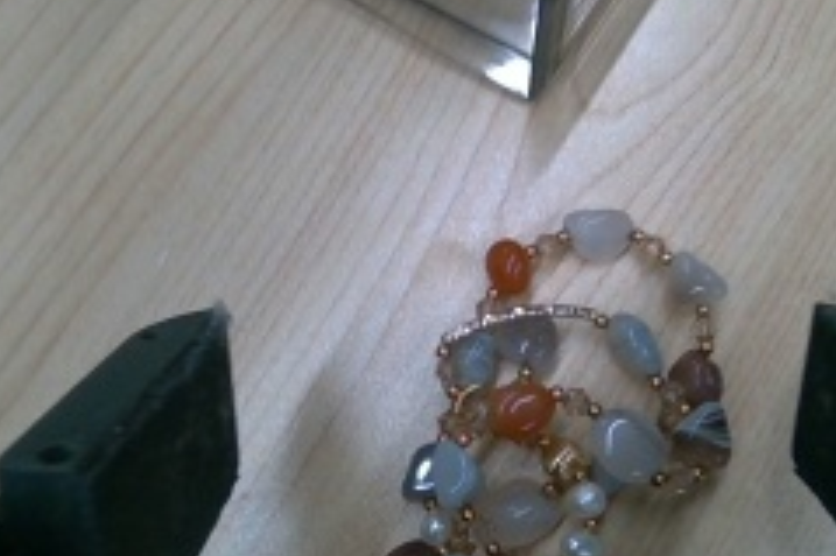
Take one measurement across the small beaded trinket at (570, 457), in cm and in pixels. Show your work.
Real size ≈ 4.0 cm
Opposite edges: (437, 422), (691, 489)
Size in pixels = sqrt((691 - 437)^2 + (489 - 422)^2) = 263 px
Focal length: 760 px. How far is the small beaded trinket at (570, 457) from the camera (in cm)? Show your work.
Distance = focal length * real size / size in pixels = 760 * 4.0 / 263 = 11.6 cm
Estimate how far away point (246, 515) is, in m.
0.121
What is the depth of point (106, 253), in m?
0.134
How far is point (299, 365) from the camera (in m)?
0.126
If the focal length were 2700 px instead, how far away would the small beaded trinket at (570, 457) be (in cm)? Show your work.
Distance = focal length * real size / size in pixels = 2700 * 4.0 / 263 = 41.1 cm
